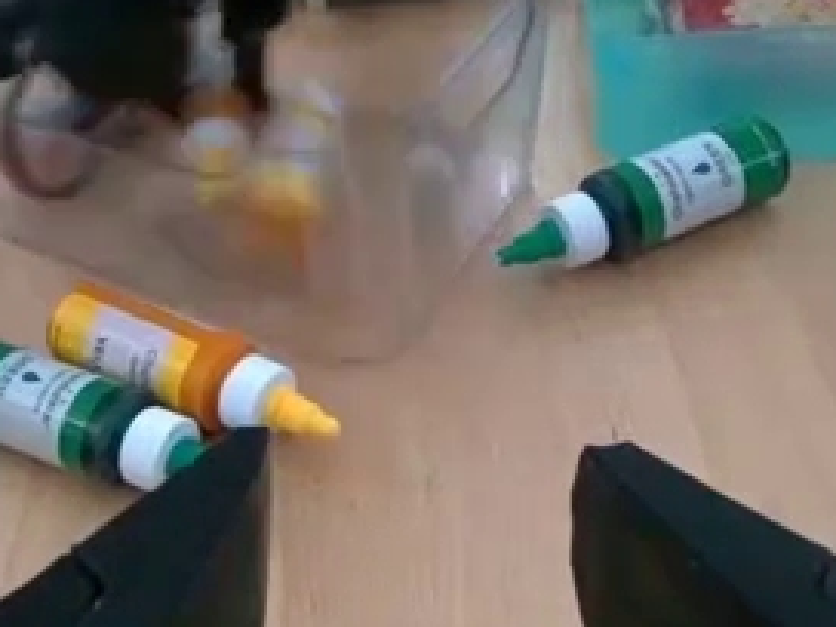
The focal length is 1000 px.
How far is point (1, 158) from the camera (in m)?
0.408
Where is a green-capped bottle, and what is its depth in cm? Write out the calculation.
Pixel: (693, 182)
Edges: (501, 263), (783, 142)
Size in pixels = √((783 − 501)² + (263 − 142)²) = 307 px
Physical size ≈ 12.0 cm
Distance from the camera = focal length × physical size / size in pixels = 1000 × 12.0 / 307 = 39.1 cm
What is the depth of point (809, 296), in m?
0.370
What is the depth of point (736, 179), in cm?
38.3
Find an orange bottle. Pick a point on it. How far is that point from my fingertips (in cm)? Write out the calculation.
Where the fingertips would meet: at (435, 472), depth ≈ 10.9 cm
Orange bottle: at (118, 336), depth ≈ 35.8 cm
Forward = object depth − fingertip depth = 35.8 − 10.9 = 24.9 cm
Right of the fingertips ≈ -8.9 cm
Down from the fingertips ≈ -0.6 cm
Total distance = √(forward² + right² + down²) = √(24.9² + (-8.9)² + (-0.6)²) = 26.4 cm
